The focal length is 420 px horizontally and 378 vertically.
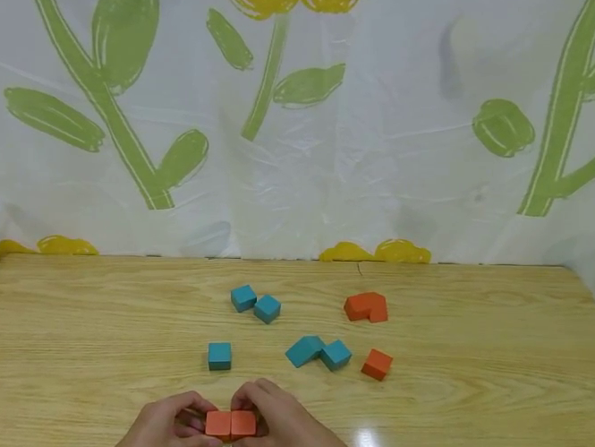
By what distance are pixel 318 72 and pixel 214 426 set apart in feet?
1.541

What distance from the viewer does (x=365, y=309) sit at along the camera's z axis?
2.104 ft

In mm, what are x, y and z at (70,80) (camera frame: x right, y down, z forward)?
(-267, -187, 477)

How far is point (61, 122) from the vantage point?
515mm

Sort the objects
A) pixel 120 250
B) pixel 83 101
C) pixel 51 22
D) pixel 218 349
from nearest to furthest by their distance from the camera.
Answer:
1. pixel 51 22
2. pixel 83 101
3. pixel 218 349
4. pixel 120 250

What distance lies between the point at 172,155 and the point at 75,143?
0.127m

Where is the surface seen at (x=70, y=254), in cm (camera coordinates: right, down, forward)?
(-39.4, 5.9, 68.9)

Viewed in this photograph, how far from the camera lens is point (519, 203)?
2.247ft

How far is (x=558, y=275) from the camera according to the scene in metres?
0.778

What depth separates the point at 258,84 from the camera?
0.492 meters

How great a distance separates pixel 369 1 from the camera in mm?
463

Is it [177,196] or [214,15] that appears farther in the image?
[177,196]

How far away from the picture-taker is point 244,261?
0.722 metres

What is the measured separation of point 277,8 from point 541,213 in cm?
52.8

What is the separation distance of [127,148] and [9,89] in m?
0.151

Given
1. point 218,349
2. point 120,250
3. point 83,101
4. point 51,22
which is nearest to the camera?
point 51,22

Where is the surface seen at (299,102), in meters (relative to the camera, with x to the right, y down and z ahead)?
(0.002, -0.159, 0.508)

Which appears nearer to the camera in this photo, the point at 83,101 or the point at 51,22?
the point at 51,22

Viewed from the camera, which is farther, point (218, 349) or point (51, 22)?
point (218, 349)

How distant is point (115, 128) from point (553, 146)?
583mm

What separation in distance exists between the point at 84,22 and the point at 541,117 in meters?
0.560

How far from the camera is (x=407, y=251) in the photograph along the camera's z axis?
739 millimetres

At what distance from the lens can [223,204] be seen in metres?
0.636
